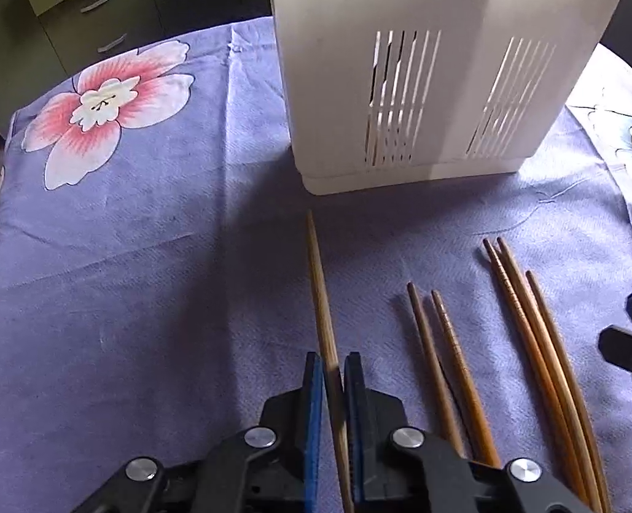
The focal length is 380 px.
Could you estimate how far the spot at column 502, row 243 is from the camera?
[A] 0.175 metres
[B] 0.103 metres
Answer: A
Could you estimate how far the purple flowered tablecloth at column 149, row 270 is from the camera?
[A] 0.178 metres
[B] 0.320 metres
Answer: A
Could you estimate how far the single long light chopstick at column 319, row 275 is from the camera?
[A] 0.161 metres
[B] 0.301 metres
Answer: A
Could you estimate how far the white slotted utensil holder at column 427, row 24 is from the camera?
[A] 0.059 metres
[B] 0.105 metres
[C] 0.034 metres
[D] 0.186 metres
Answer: B
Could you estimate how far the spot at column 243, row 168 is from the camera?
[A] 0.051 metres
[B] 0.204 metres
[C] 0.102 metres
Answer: B
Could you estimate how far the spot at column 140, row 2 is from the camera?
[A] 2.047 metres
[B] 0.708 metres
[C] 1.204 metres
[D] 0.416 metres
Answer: C
